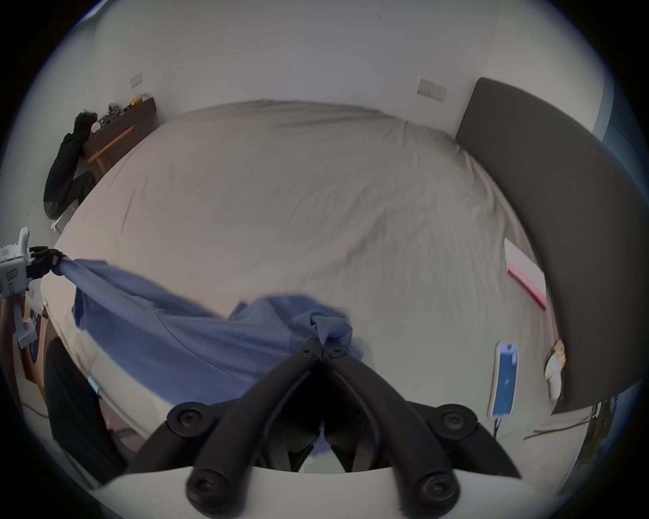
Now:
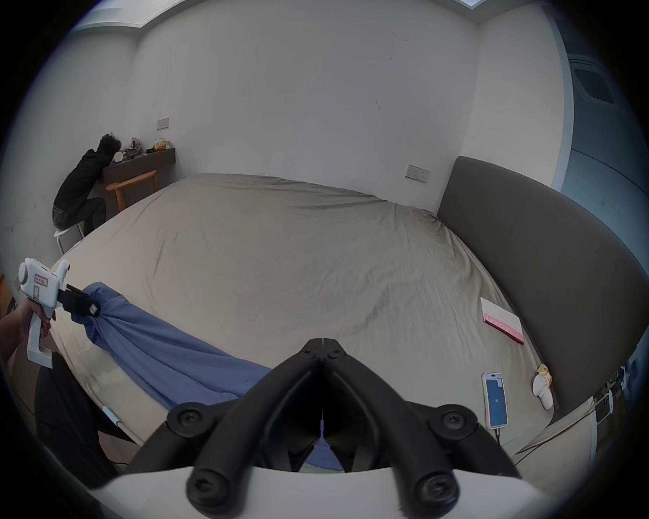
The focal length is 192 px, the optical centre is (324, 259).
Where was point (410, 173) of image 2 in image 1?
[423, 88]
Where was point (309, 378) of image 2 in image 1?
on the gripper
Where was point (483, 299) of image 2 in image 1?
[507, 242]
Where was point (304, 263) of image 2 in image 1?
[278, 184]
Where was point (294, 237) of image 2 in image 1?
[272, 157]
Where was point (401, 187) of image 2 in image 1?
[413, 103]
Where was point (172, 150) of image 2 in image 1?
[150, 100]
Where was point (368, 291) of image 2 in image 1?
[358, 216]
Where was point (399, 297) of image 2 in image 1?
[400, 226]
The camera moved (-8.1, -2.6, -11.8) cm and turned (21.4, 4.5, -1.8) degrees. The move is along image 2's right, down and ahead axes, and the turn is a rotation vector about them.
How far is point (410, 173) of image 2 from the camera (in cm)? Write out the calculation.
In image 1: (423, 88)
Lens distortion: too large to triangulate
Depth ≈ 120.7 cm
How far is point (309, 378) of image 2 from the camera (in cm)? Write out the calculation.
In image 1: it moves with the camera, so can't triangulate
Depth ≈ 7.5 cm
